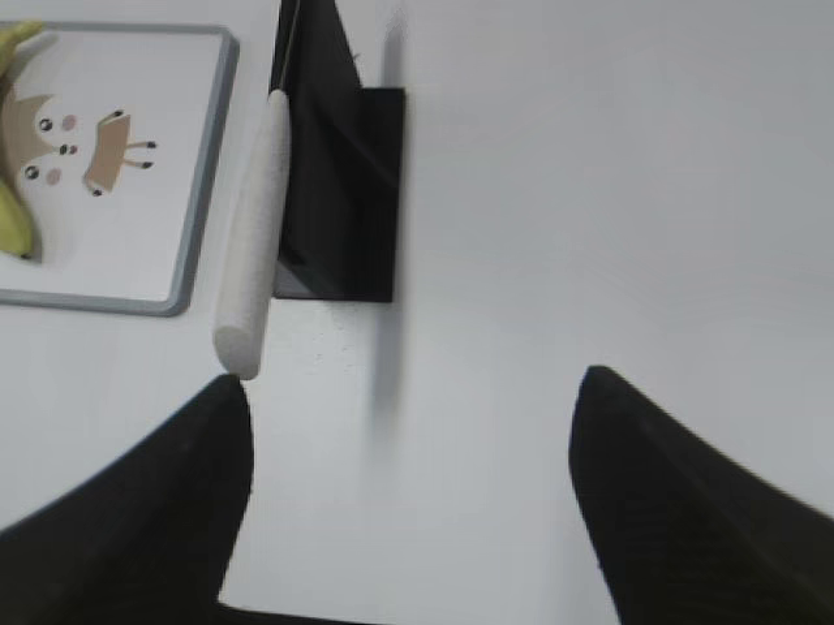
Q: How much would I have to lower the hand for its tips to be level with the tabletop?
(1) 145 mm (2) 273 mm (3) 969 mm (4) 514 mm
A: (2) 273 mm
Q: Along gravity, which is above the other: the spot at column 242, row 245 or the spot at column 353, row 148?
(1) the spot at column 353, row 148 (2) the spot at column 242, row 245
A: (2) the spot at column 242, row 245
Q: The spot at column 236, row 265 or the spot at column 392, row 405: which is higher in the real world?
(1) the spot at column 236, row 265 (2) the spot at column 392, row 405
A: (1) the spot at column 236, row 265
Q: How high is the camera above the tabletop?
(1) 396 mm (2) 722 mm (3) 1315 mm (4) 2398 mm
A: (1) 396 mm
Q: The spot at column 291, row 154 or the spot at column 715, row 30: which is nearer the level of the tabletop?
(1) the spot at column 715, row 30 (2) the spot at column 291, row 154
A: (1) the spot at column 715, row 30
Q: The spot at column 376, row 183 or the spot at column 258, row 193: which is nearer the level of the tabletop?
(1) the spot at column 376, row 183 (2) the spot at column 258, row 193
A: (1) the spot at column 376, row 183
